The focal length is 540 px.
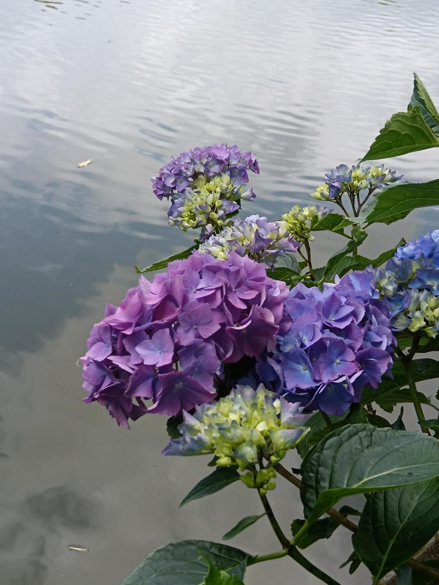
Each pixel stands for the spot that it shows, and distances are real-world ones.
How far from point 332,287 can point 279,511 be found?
743mm

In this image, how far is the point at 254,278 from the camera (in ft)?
1.69

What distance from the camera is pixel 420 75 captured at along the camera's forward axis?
3406mm

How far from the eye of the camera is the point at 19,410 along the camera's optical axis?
1.31 m

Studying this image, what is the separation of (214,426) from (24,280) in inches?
56.1

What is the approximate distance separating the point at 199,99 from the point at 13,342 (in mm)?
2095

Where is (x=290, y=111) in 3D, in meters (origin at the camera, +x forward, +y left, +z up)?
(2.94, -0.38, 0.99)

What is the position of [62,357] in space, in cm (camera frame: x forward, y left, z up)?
(145, 42, -17)

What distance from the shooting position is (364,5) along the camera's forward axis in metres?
6.34

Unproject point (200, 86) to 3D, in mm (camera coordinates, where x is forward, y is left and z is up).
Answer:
(3320, 118, 1264)

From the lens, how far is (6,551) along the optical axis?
3.45ft

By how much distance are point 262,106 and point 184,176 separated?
2215mm

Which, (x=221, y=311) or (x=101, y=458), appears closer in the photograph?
(x=221, y=311)

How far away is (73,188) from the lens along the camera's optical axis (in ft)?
7.36

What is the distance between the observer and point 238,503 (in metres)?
1.13

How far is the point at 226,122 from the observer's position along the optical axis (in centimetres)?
274

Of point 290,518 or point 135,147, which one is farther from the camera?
point 135,147

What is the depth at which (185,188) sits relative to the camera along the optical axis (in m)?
0.97

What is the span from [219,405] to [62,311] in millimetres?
1222

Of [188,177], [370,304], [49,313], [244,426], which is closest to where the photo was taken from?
[244,426]

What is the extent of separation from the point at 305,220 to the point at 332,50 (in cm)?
381

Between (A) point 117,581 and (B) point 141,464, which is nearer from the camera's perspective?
(A) point 117,581

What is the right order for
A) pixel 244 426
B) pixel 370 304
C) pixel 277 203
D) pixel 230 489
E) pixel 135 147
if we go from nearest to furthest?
1. pixel 244 426
2. pixel 370 304
3. pixel 230 489
4. pixel 277 203
5. pixel 135 147
